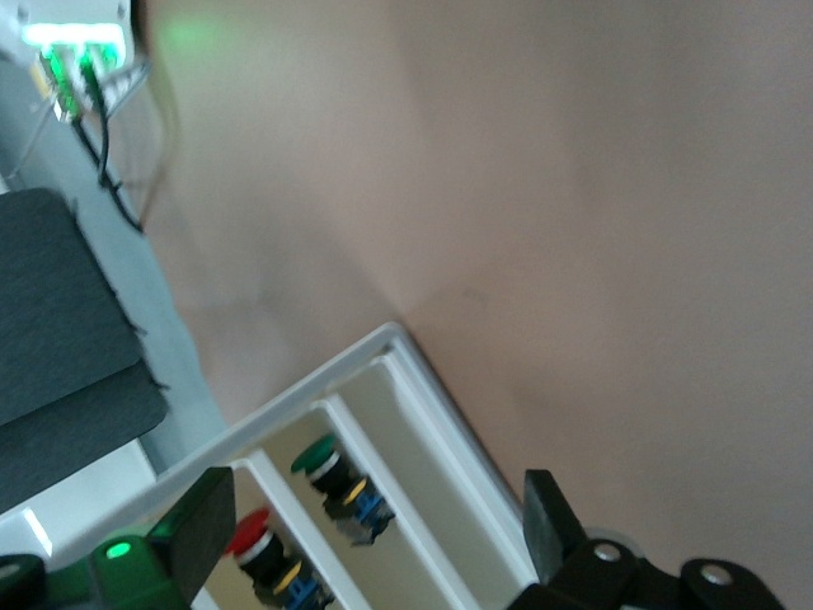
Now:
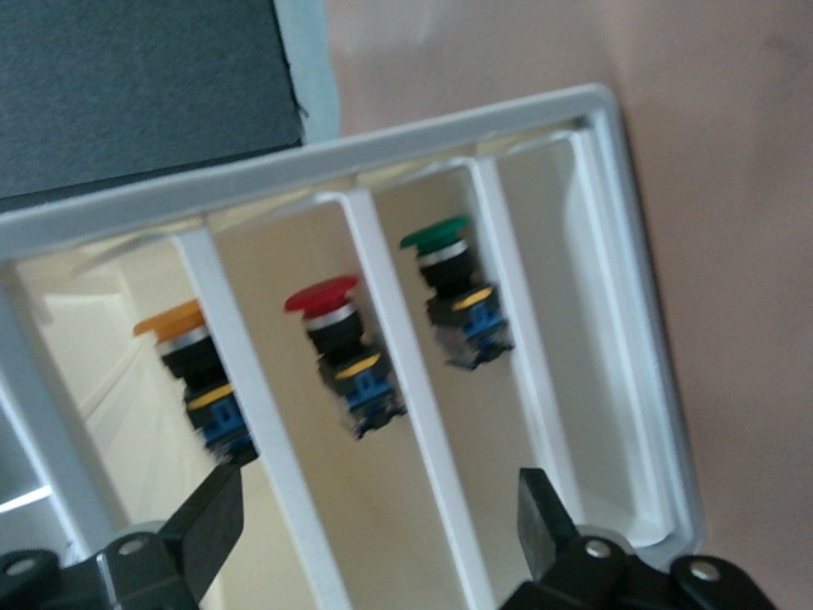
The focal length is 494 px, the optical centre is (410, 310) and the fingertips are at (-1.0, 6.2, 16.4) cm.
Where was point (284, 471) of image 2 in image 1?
out of view
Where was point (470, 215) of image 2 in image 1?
[334, 433]
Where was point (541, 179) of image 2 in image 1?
[373, 392]
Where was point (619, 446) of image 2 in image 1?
[493, 550]
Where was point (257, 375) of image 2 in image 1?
out of view
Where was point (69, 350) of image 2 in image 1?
out of view
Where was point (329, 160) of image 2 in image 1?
[229, 444]
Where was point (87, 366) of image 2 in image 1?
out of view
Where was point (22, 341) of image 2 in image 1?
out of view
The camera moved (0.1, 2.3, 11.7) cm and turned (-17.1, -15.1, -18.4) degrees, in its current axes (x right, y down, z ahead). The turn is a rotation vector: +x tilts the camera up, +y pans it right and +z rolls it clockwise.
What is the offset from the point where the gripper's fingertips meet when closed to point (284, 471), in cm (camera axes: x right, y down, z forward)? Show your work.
Same point in image 1: out of view, so can't triangulate
Depth by eye: about 19.3 cm
Right of the camera = (x - centre x) * depth / focal length = (284 - 410) * 19.3 / 494 = -4.9 cm
Down from the camera = (y - centre y) * depth / focal length = (471 - 310) * 19.3 / 494 = 6.3 cm
Offset = (right, down, depth) - fingertips = (-4.9, 6.3, 19.3) - (-1.0, 6.2, 16.4) = (-3.9, 0.1, 2.9) cm
Is that point where the fingertips would close? no
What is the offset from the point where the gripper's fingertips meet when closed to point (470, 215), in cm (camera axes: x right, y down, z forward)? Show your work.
Same point in image 1: (334, 433)
Lens distortion: small
With the camera's turn undone = (334, 433) rotated by (17.1, 15.1, 18.4) degrees = (454, 276)
Disparity in y = 276 - 215 = 61 px
Pixels from centre = 276 - 310 = -34 px
Depth = (focal length * move down - pixels from centre * move ahead) / disparity = (494 * 2.3 - (-34) * 11.7) / 61 = (1136.2 - (-397.8)) / 61 = 1534 / 61 = 25.1 cm
Right of the camera = (x - centre x) * depth / focal length = (470 - 410) * 25.1 / 494 = 3.0 cm
Down from the camera = (y - centre y) * depth / focal length = (215 - 310) * 25.1 / 494 = -4.8 cm
Offset = (right, down, depth) - fingertips = (3.0, -4.8, 25.1) - (-1.0, 6.2, 16.4) = (4.0, -11.0, 8.7) cm
Is that point where the fingertips would close? no
